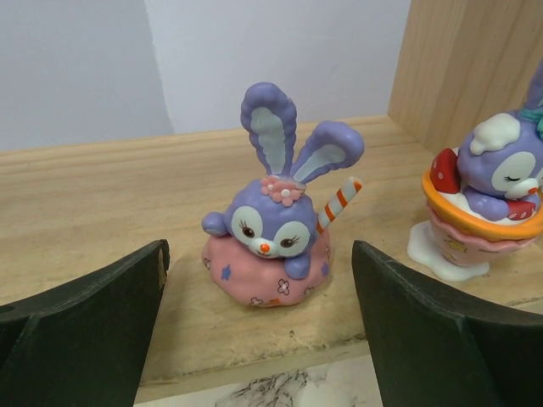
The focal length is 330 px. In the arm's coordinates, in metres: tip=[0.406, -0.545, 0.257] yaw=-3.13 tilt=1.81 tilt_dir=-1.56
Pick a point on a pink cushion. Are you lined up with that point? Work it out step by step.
Pink cushion: pixel (254, 276)
Going straight down, the gripper lands at: (260, 274)
Gap right in the image ≈ -0.001 m
Gap up in the image ≈ -0.023 m
Image right, in the arm's axes = (cos(yaw), sin(yaw)) = (cos(-3.13), sin(-3.13)) = (-1.000, -0.012)
Image up, in the arm's axes = (-sin(yaw), cos(yaw)) = (0.012, -1.000)
Move = gap right × image right + gap up × image up = -0.001 × (-1.000, -0.012) + (-0.023) × (0.012, -1.000) = (0.001, 0.023) m
Goal = tip + move = (0.406, -0.545) + (0.001, 0.023) = (0.407, -0.522) m
Length of the move = √(0.001² + 0.023²) = 0.023 m
Lined up (within 0.02 m)? 0.023 ≥ 0.02, so no
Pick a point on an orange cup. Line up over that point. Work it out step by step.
Orange cup: pixel (468, 218)
Going straight down, the gripper lands at: (260, 274)
Gap right in the image ≈ 0.080 m
Gap up in the image ≈ -0.011 m, ignoring height (the point only appears above the landing spot because of the viewpoint)
Image right, in the arm's axes = (cos(yaw), sin(yaw)) = (cos(-3.13), sin(-3.13)) = (-1.000, -0.012)
Image up, in the arm's axes = (-sin(yaw), cos(yaw)) = (0.012, -1.000)
Move = gap right × image right + gap up × image up = 0.080 × (-1.000, -0.012) + (-0.011) × (0.012, -1.000) = (-0.080, 0.010) m
Goal = tip + move = (0.406, -0.545) + (-0.080, 0.010) = (0.326, -0.535) m
Length of the move = √((-0.080)² + 0.010²) = 0.081 m
Already lined up (within 0.02 m)? 0.081 ≥ 0.02, so no
